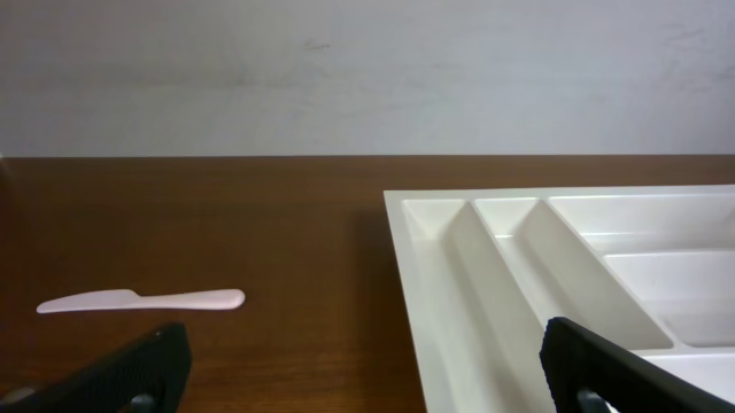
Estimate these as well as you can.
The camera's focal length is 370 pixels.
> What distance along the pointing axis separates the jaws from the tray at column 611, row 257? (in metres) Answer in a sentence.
The forward distance from the fingertips along the approach axis to the tray at column 611, row 257 is 0.208 metres.
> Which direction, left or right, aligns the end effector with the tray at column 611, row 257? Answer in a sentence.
In the photo, the tray at column 611, row 257 is found to the right of the gripper.
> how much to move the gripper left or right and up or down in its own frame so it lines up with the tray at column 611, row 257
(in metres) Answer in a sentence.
Aligning the claw with the tray at column 611, row 257 in the end effector's frame takes 0.218 metres right and 0.114 metres down.
